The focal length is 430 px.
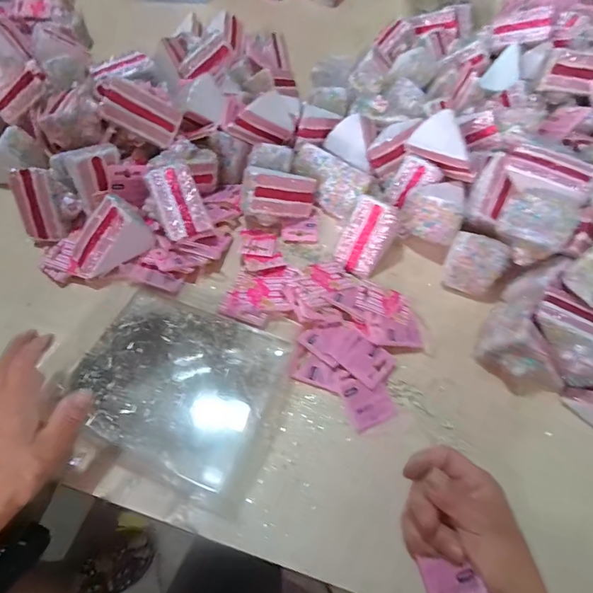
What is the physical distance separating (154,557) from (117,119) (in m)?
1.008

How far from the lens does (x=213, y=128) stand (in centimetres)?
57.3

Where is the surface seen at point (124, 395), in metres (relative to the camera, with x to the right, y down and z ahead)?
(-0.171, 0.099, 0.426)

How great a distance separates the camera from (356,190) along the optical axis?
0.535m

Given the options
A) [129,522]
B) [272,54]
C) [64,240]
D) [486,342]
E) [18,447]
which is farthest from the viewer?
[129,522]

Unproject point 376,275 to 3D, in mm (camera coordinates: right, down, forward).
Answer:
(98, -26, 521)

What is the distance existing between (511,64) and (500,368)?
0.527m

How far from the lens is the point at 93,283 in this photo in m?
0.510

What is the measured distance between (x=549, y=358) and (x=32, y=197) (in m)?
0.597

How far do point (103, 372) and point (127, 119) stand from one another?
0.300 meters

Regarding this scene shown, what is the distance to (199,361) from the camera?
45.0cm

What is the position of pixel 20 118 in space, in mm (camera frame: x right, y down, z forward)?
(-412, -266, 638)

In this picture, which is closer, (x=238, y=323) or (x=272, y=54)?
(x=238, y=323)

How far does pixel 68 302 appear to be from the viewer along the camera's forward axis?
761 millimetres

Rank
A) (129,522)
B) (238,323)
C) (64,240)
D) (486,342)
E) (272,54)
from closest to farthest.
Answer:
(486,342) < (238,323) < (64,240) < (272,54) < (129,522)

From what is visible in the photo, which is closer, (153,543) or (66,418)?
(66,418)

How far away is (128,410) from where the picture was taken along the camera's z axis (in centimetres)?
42.0

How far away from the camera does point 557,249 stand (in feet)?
1.440

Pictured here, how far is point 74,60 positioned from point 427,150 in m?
0.611

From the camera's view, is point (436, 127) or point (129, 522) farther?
point (129, 522)

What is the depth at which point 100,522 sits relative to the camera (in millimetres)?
1035

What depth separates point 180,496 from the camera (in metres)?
0.384

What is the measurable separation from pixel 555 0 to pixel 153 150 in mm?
877
